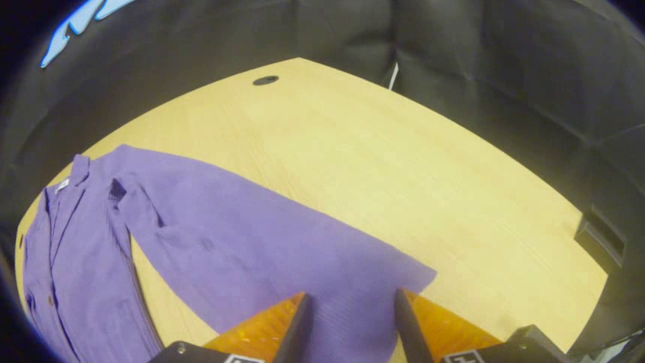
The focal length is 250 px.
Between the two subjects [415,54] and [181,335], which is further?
[415,54]

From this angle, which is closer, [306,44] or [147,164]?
[147,164]

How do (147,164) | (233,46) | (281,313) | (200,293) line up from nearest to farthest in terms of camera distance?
(281,313), (200,293), (147,164), (233,46)

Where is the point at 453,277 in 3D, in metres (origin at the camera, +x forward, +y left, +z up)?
(0.142, -0.094, -0.078)

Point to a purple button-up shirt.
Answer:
(70, 253)

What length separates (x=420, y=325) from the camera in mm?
88

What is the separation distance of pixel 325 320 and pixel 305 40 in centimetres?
67.5

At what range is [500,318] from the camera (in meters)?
0.109

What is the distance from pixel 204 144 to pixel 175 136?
87 millimetres

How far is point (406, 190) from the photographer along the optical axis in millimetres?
209

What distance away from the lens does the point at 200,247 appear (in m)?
0.181

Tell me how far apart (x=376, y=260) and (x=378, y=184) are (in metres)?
0.085

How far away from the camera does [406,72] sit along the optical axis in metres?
0.592

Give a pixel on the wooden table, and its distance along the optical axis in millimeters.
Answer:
[392,164], 236 millimeters

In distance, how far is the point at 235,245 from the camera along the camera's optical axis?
180 millimetres

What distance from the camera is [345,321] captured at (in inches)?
5.10

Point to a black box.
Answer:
(599, 239)

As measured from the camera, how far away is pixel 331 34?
0.537m

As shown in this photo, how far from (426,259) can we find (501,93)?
0.503 metres

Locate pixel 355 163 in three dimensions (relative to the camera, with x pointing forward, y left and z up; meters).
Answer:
(0.240, -0.033, 0.020)
